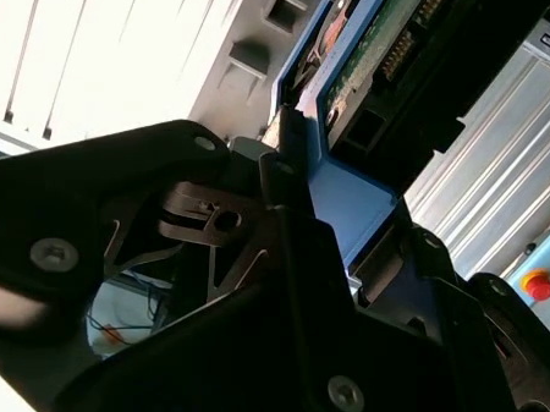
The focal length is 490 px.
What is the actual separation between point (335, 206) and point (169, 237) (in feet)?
0.156

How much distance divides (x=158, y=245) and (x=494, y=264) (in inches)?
22.38

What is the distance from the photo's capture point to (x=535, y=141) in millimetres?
500

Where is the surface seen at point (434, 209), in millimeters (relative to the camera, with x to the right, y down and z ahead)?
(185, 4, 552)

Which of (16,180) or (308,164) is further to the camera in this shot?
(308,164)

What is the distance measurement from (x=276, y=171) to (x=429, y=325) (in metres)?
0.047

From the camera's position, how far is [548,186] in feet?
1.738

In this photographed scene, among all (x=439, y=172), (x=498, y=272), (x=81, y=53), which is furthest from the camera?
(x=498, y=272)

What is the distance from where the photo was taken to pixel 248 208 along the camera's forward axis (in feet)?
0.363

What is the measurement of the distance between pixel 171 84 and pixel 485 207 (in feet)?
1.223

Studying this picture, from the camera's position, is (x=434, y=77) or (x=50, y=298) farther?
(x=434, y=77)

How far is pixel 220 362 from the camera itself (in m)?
0.070

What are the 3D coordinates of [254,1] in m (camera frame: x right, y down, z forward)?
(-0.018, -0.182, 0.429)

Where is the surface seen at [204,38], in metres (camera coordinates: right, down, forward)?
(-0.066, -0.158, 0.456)

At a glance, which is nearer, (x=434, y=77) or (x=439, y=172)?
(x=434, y=77)

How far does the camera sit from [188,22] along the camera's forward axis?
0.448m

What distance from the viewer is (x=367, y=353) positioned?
0.253 feet

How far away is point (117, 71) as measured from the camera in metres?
0.476

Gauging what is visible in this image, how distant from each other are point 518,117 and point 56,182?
505mm

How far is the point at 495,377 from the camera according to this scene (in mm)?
83

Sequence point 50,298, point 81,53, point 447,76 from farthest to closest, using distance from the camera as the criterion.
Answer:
point 81,53, point 447,76, point 50,298

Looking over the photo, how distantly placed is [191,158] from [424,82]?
0.061 m

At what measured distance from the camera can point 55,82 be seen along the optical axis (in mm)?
484
